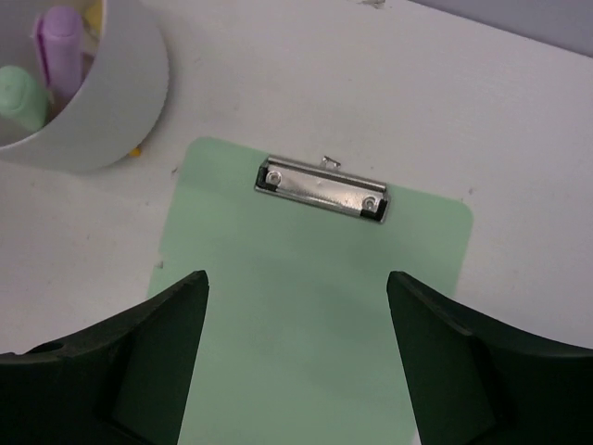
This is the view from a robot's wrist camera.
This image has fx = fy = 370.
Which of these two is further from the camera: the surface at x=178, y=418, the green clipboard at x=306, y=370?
green clipboard at x=306, y=370
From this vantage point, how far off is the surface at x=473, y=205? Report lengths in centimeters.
25.5
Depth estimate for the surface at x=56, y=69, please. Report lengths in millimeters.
175
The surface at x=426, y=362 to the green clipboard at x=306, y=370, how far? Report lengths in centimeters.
17.7
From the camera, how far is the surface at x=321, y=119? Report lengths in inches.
10.6
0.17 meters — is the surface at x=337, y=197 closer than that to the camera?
No.
